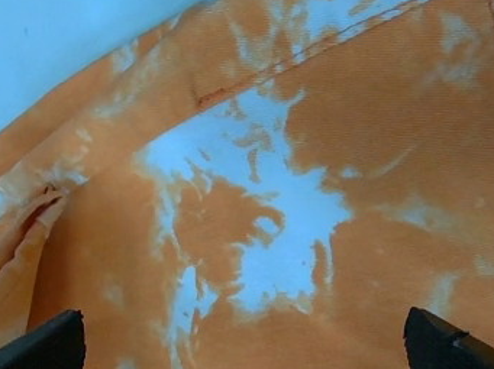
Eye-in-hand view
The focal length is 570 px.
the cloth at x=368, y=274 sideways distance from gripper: 4.7 centimeters to the right.
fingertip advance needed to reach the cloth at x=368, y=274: 4.7 centimeters.
